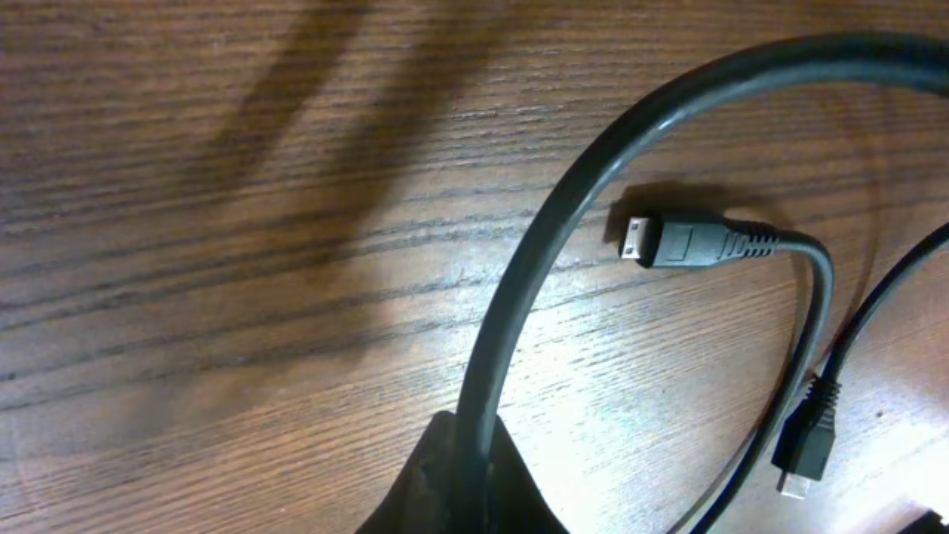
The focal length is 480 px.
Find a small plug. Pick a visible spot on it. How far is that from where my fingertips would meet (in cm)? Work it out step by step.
Where the fingertips would meet: at (470, 438), depth ~ 9.5 cm
Small plug: at (805, 442), depth ~ 20.4 cm
Forward = object depth - fingertip depth = 20.4 - 9.5 = 10.9 cm
Right of the fingertips ~ 14.2 cm
Down from the fingertips ~ 4.1 cm
Straight-line distance = sqrt(forward**2 + right**2 + down**2) = sqrt(10.9**2 + 14.2**2 + 4.1**2) = 18.4 cm
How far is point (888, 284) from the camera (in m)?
0.20
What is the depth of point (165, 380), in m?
0.09
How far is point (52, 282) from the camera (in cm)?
7.6
